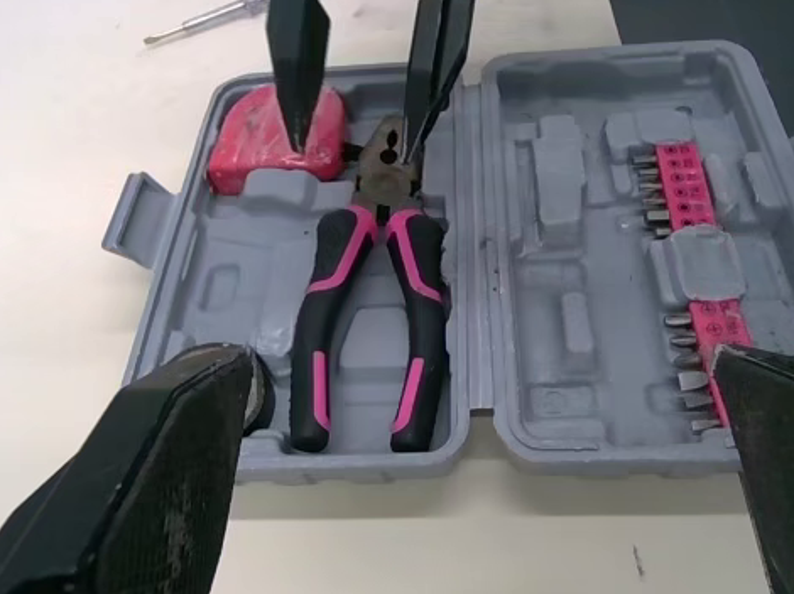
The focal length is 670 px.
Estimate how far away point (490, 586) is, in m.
0.190
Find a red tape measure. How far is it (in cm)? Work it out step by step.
Location: (250, 140)
Endpoints: (217, 140), (345, 140)
Apparent size = 345 - 217 = 128 px
Physical size ≈ 5.7 cm
Depth = focal length · physical size / apparent size = 670 · 5.7 / 128 = 29.8 cm
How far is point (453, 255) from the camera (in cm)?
24.4
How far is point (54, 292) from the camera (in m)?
0.269
